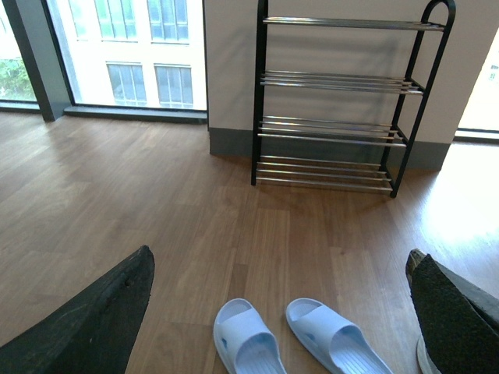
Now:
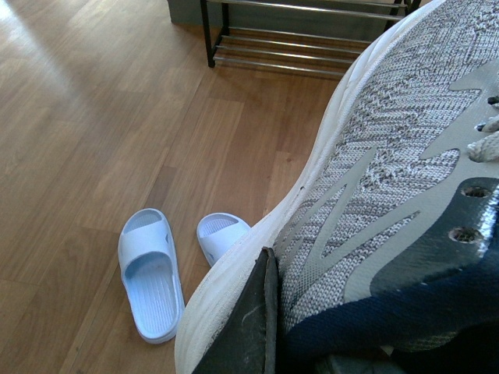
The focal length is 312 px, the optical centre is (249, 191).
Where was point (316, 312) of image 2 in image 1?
on the gripper
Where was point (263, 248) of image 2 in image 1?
moved
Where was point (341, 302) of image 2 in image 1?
moved
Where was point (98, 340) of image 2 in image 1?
out of view
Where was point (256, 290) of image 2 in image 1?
on the gripper
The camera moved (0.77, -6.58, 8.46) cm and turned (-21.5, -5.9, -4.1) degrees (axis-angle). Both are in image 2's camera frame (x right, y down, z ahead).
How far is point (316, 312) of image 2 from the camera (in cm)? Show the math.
In image 1: it moves with the camera, so can't triangulate
Depth by eye ≈ 6.7 cm
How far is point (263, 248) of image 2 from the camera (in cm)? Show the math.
In image 1: it moved, so can't triangulate
Depth by eye ≈ 9.5 cm
